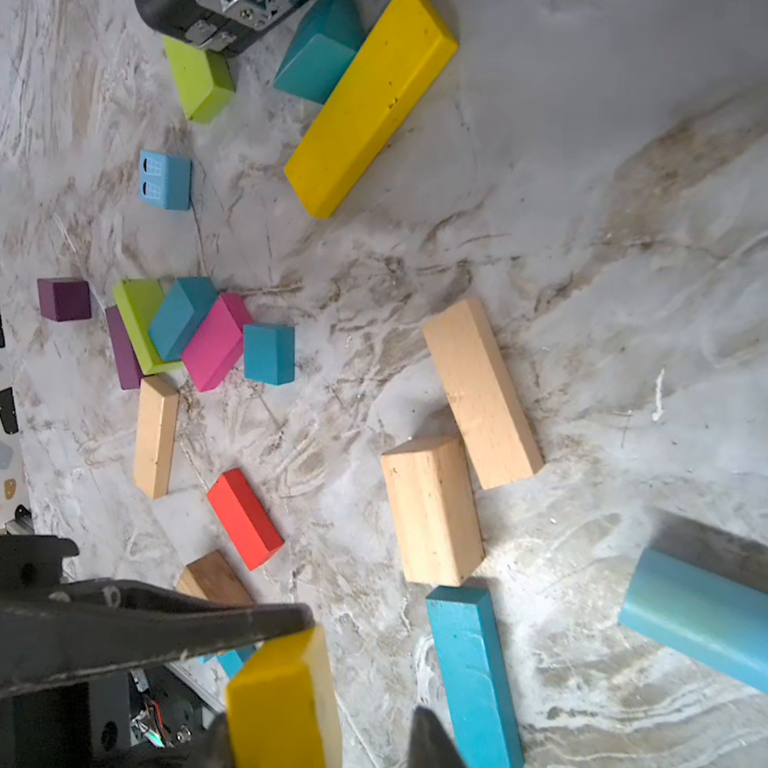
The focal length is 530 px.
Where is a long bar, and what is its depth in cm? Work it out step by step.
Location: (369, 98)
Edge pixels: (338, 84), (400, 125)
Size in the image = √((400 − 338)² + (125 − 84)²) = 74 px
Actual size ≈ 3.4 cm
Depth = focal length × actual size ÷ size in the image = 530 × 3.4 ÷ 74 = 24.4 cm
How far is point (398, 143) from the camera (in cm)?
23.8
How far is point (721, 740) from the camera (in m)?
0.208
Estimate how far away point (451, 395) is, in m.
0.234
